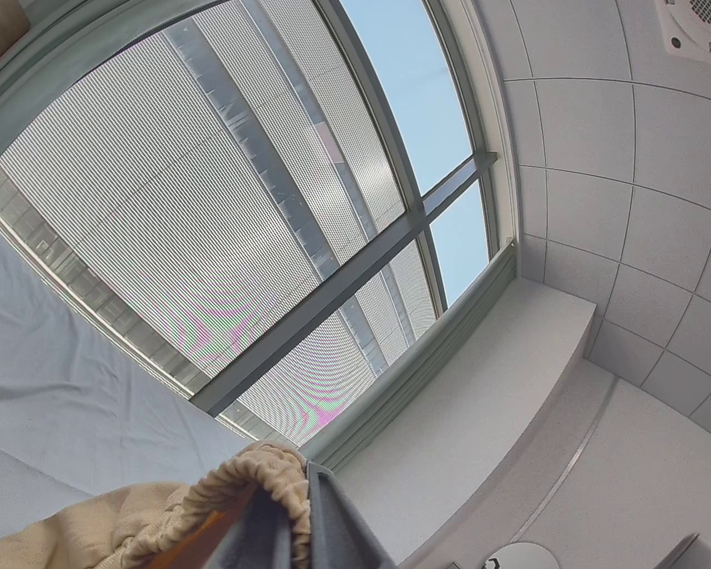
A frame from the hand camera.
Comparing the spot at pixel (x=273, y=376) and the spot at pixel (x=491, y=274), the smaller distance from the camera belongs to the spot at pixel (x=273, y=376).
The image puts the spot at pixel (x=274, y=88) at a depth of one hundred nine centimetres.
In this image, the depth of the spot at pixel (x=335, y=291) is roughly one hundred forty-nine centimetres.
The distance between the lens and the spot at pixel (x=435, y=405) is one hundred ninety-eight centimetres.
